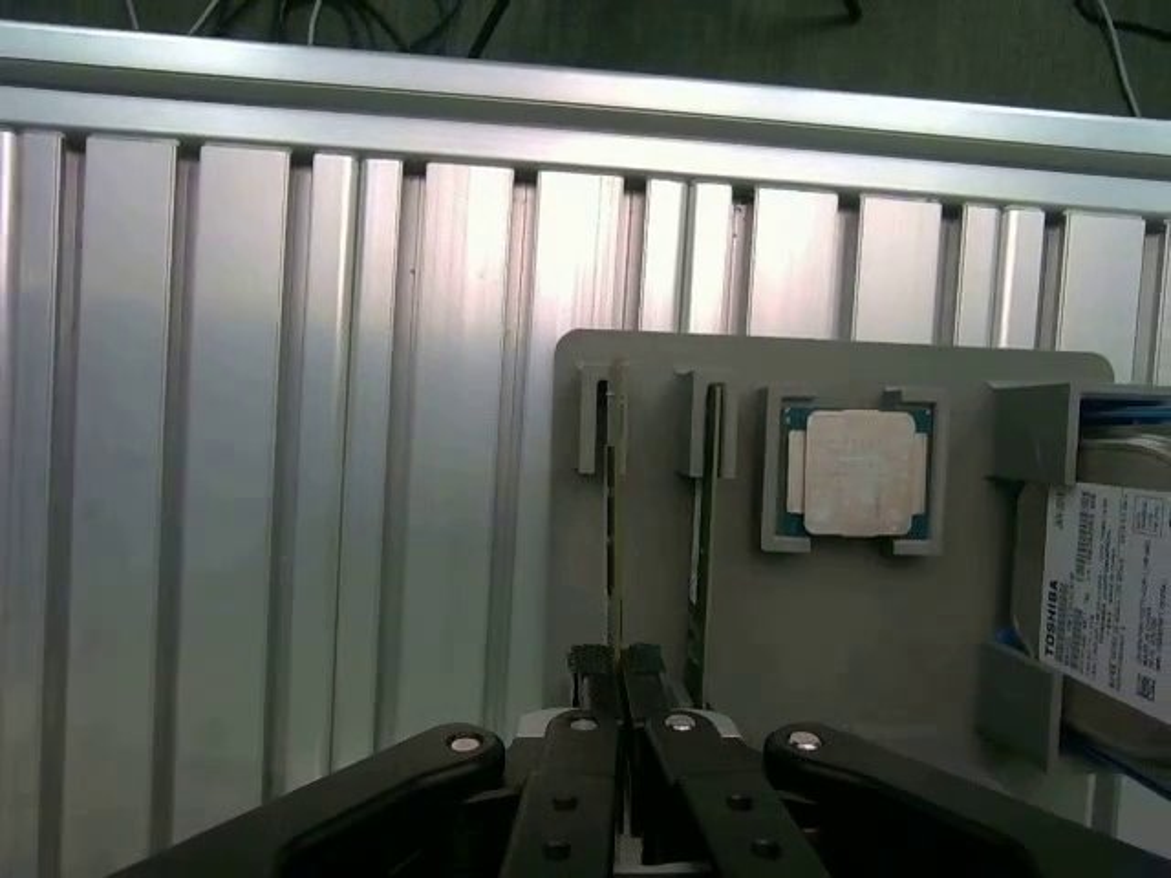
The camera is 26.4 cm above the table.
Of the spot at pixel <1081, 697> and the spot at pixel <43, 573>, the spot at pixel <43, 573> is lower.
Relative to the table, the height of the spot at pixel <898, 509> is 2.1 cm.
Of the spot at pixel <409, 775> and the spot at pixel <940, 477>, the spot at pixel <940, 477> is lower.
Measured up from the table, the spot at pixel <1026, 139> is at 0.0 cm.
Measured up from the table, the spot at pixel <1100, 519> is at 5.4 cm.
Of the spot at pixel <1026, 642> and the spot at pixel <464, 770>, the spot at pixel <1026, 642> is lower.
